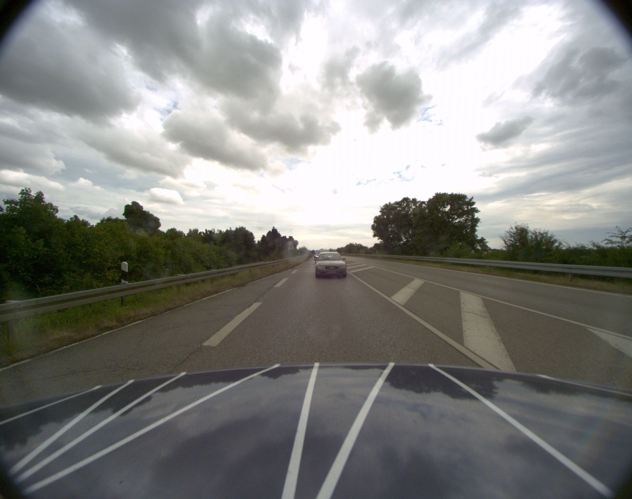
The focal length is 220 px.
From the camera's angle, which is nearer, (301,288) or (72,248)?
(301,288)

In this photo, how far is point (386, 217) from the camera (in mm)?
38626

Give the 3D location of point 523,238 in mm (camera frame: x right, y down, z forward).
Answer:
(11334, -723, 12170)

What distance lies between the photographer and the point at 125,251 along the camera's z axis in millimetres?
15460

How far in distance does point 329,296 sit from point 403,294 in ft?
8.75

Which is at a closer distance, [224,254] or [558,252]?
[558,252]

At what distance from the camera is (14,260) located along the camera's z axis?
1059 cm

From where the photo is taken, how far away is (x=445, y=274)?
13123 mm

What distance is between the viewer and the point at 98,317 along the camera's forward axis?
5.27 m

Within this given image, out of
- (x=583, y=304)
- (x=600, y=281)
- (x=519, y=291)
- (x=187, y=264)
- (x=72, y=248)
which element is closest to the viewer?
(x=583, y=304)

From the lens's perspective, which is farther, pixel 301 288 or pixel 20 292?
pixel 20 292

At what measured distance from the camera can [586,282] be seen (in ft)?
31.1

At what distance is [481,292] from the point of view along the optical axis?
7.91 m

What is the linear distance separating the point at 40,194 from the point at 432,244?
32.4 metres

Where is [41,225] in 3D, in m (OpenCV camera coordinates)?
(-14.54, -1.37, 11.69)

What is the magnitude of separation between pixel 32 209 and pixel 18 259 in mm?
2609

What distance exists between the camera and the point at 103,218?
1814 inches

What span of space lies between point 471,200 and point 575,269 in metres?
19.6

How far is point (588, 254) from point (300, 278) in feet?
44.6

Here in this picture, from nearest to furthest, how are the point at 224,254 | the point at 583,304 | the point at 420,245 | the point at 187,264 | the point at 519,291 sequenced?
the point at 583,304
the point at 519,291
the point at 187,264
the point at 420,245
the point at 224,254

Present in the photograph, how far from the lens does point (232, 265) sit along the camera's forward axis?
32.8 metres

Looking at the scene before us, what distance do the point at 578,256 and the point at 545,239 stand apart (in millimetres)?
2181

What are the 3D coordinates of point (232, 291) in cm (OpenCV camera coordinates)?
(-354, 165, 922)
